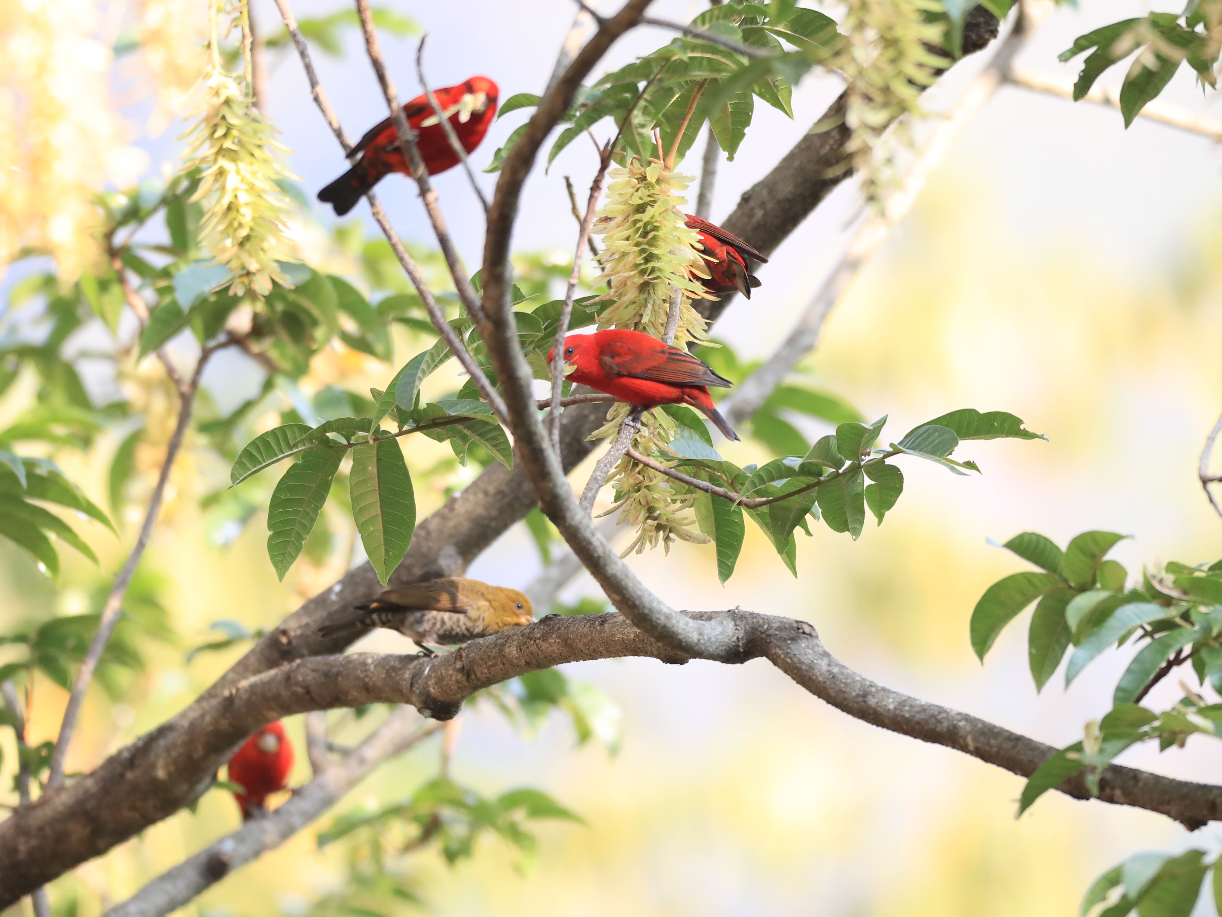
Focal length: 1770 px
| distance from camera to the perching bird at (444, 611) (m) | 1.38 |
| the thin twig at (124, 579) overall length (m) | 0.40 |
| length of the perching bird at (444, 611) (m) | 0.17 |
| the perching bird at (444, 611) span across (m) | 0.05 |
